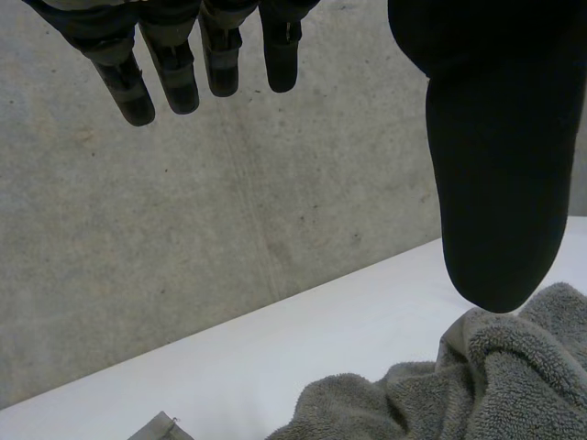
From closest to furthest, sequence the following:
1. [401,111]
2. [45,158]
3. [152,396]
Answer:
[152,396] < [45,158] < [401,111]

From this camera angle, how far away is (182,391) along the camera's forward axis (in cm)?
51.2

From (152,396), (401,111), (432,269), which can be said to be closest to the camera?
(152,396)

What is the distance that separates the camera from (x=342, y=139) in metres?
0.79

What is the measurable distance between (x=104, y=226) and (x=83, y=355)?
0.23m

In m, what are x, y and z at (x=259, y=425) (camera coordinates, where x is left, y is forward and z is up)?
(0.040, 0.406, -0.230)

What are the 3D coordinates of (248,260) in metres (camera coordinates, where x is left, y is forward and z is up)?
(0.094, 0.734, -0.077)

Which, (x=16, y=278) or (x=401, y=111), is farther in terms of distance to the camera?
(x=401, y=111)

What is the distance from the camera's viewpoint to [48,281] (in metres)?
0.62

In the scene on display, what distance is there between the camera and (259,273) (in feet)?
2.44

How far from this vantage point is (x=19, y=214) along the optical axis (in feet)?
1.96

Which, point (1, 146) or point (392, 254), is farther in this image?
point (392, 254)

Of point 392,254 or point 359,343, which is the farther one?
point 392,254

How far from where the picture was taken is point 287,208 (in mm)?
755

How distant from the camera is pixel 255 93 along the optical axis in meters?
0.72

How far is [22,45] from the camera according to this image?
1.907 feet

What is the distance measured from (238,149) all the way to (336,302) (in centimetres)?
35.2

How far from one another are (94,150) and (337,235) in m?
0.50

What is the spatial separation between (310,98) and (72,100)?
1.446ft

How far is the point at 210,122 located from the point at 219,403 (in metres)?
0.49

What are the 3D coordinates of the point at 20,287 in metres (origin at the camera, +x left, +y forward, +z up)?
(0.463, 0.604, -0.109)

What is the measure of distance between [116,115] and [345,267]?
548 millimetres

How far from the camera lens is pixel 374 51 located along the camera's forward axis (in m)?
0.80
